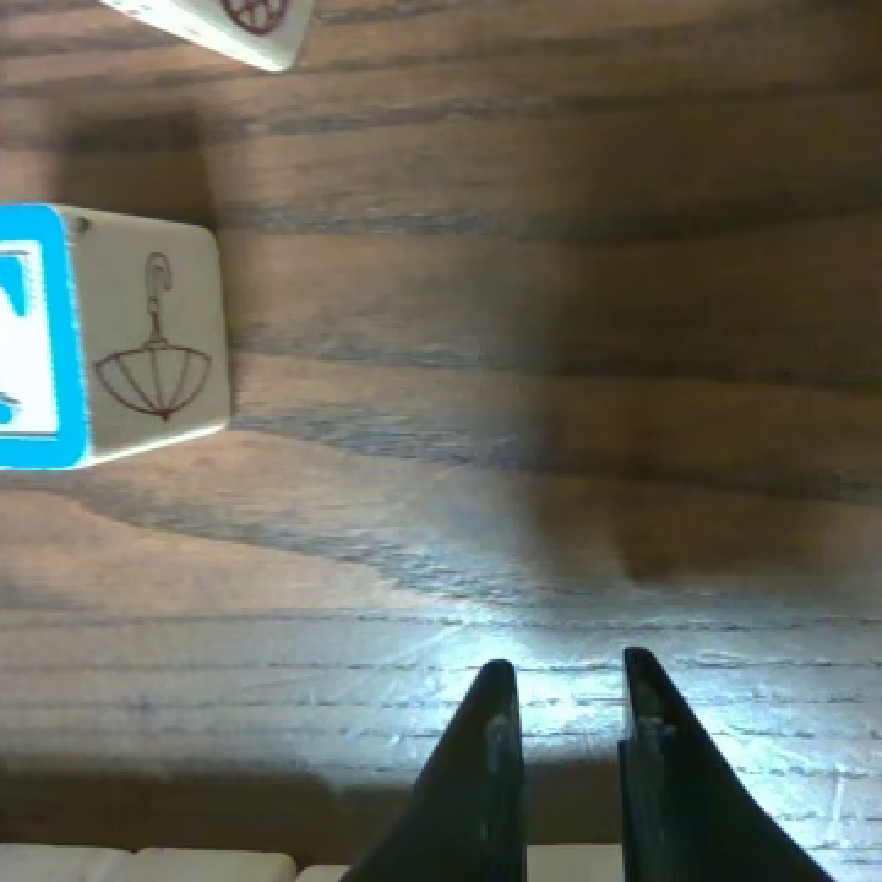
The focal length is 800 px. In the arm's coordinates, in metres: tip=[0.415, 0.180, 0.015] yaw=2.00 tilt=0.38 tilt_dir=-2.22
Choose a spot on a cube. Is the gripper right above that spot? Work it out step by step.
Cube: pixel (35, 307)
Where the gripper would land: (575, 660)
Offset right in the image ≈ -0.058 m
Offset up in the image ≈ 0.049 m
Image right, in the arm's axes = (cos(yaw), sin(yaw)) = (cos(2.00), sin(2.00)) = (-0.416, 0.909)
Image up, in the arm's axes = (-sin(yaw), cos(yaw)) = (-0.909, -0.416)
Move = offset right × image right + offset up × image up = -0.058 × (-0.416, 0.909) + 0.049 × (-0.909, -0.416) = (-0.020, -0.073) m
Target = tip + move = (0.415, 0.180) + (-0.020, -0.073) = (0.395, 0.107) m
Length of the move = √((-0.020)² + (-0.073)²) = 0.076 m
Lined up (within 0.02 m)? 0.076 ≥ 0.02, so no
